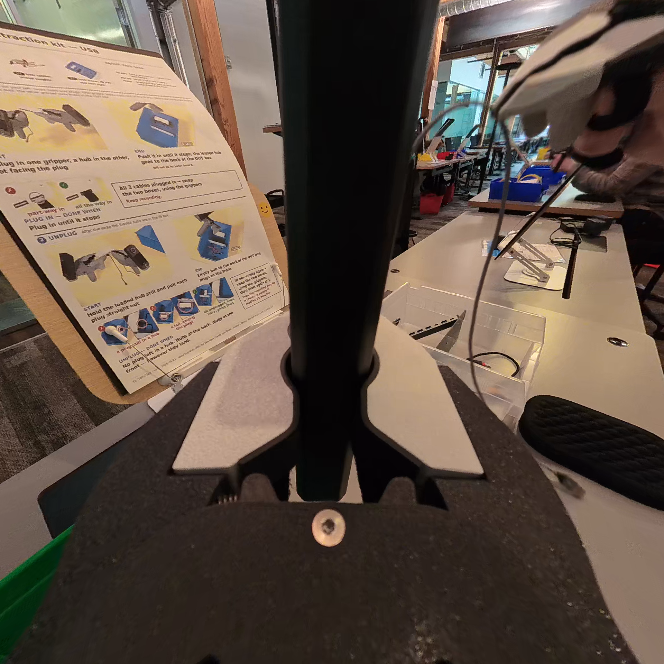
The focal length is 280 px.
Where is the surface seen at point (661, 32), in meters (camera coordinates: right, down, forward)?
(0.193, -0.175, 0.163)

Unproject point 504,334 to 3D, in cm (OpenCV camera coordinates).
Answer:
(35.4, 0.5, 57.3)

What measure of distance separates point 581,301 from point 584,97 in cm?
84.5

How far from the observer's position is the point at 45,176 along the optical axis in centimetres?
28.6

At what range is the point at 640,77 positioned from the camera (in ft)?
0.58

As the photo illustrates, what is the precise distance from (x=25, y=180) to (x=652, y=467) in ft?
2.63

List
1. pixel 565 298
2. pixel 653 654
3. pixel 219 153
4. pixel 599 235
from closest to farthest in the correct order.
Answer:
1. pixel 653 654
2. pixel 219 153
3. pixel 565 298
4. pixel 599 235

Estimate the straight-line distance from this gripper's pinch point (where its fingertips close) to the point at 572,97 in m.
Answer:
0.22

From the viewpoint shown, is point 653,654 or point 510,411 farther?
point 510,411

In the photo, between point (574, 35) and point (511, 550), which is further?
point (574, 35)

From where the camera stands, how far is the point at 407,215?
5.388 feet

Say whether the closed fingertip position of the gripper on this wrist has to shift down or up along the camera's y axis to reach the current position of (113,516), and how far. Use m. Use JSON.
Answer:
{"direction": "down", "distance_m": 0.044}

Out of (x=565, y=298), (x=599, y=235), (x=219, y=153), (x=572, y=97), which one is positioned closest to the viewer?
(x=572, y=97)

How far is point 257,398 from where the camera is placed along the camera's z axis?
0.08 meters

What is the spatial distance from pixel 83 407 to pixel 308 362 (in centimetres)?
193.1

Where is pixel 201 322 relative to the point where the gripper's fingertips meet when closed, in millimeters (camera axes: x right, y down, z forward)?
(-185, -6, 253)

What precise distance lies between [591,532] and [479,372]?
213 millimetres

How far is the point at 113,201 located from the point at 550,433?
0.66 meters

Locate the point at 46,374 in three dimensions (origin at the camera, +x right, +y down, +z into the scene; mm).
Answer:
(-1729, 257, 1690)

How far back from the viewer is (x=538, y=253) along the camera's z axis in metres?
1.01

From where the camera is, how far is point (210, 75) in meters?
2.33

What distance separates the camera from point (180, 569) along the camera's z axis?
0.144 ft

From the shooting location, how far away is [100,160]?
0.32 meters

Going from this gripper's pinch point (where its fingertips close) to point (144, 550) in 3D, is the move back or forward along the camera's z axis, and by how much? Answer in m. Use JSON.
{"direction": "back", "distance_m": 0.098}

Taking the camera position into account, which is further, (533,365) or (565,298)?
(565,298)

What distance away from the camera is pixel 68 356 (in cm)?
30.1

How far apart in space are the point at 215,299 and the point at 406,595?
1.388ft
